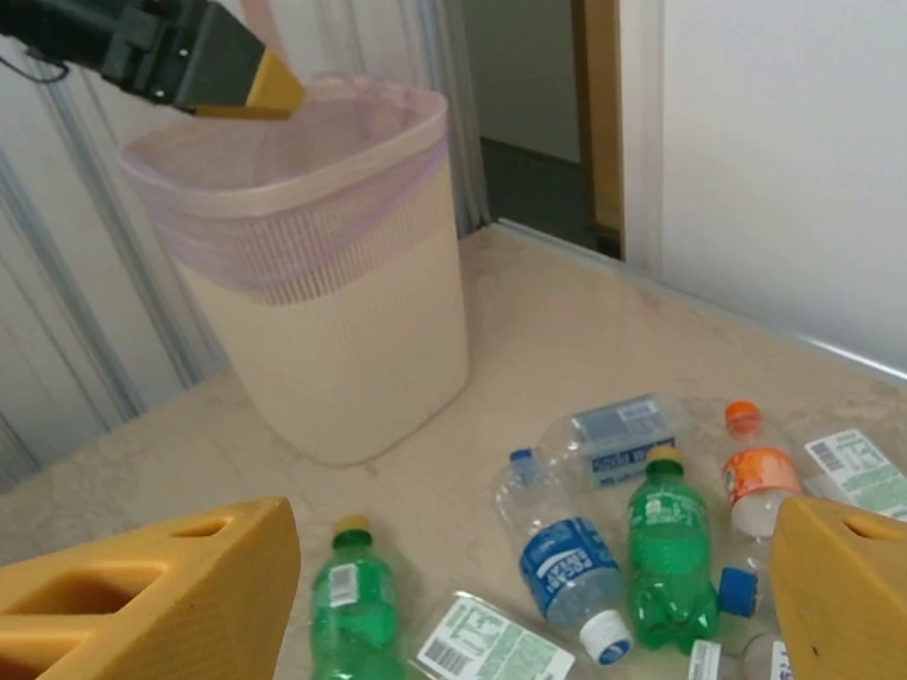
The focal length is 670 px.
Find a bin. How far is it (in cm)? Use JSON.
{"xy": [330, 310], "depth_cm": 53.8}
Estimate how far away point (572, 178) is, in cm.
303.7
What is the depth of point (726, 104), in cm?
76.6
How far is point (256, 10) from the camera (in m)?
0.754
